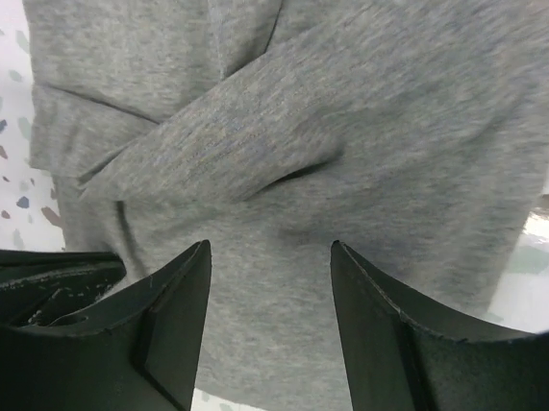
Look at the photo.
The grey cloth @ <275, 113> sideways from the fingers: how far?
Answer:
0.1 inches to the right
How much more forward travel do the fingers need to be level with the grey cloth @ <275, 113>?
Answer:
approx. 1.7 inches
